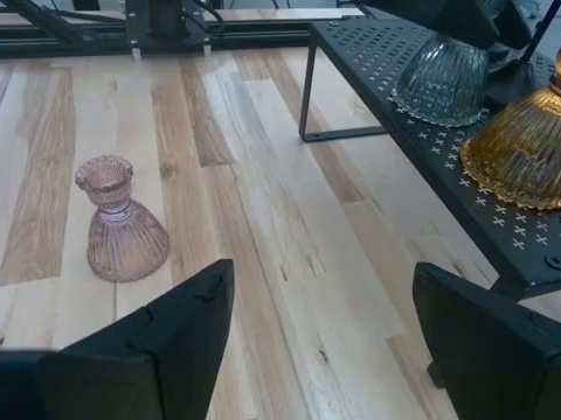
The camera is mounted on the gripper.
Depth-wise, which is further back, the spot at [403, 392] or the spot at [247, 266]?

The farther one is the spot at [247, 266].

Depth-wise, which is further back, the spot at [461, 169] or the spot at [302, 317]?

The farther one is the spot at [302, 317].

Depth-wise, which is further back, the spot at [242, 30] or the spot at [239, 277]?

The farther one is the spot at [242, 30].

depth from camera for the spot at [43, 193]
Use centimeters.

Around 38.1 cm.

I want to know how far the spot at [403, 392] is from the spot at [247, 266]. Use centimeters.

~16.0 cm

